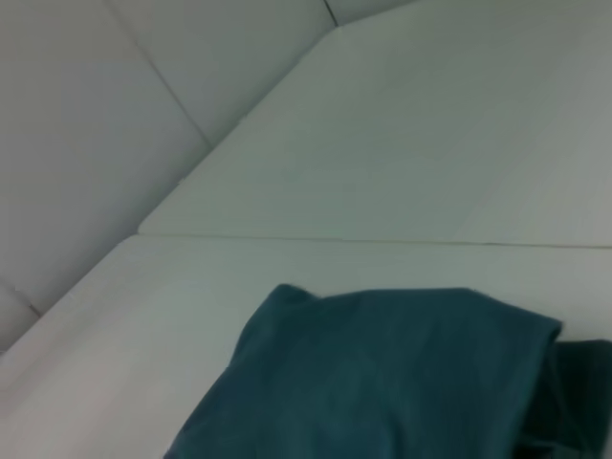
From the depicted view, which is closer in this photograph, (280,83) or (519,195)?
(519,195)

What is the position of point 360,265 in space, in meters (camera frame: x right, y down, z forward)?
(0.043, 0.029, 0.506)

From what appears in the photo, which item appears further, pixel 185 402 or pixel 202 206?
pixel 202 206

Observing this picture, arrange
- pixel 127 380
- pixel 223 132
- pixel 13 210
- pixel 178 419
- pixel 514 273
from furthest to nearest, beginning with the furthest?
pixel 223 132 → pixel 13 210 → pixel 127 380 → pixel 178 419 → pixel 514 273

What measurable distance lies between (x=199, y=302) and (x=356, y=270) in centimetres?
18.8

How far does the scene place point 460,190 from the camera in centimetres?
51.8

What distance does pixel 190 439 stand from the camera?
43.6 cm

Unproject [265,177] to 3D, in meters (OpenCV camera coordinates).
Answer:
(-0.061, -0.073, 0.770)

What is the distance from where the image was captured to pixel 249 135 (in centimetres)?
93.8

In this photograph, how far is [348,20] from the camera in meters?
1.158

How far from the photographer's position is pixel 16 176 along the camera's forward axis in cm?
80.2

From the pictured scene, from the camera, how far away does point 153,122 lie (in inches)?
37.13

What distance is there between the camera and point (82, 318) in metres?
0.722

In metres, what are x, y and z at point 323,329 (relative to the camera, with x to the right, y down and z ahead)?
(0.010, 0.076, 0.450)

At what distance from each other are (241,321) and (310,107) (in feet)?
1.499

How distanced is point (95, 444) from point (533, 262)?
0.388m

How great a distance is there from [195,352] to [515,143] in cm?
34.9

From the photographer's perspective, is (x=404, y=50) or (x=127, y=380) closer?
(x=127, y=380)

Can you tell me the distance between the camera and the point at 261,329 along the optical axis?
0.499 meters

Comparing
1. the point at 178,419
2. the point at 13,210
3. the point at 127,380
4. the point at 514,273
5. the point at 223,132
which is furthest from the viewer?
the point at 223,132

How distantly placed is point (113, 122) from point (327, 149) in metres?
0.366

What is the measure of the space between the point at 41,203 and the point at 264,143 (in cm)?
32.7

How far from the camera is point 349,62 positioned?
37.83 inches
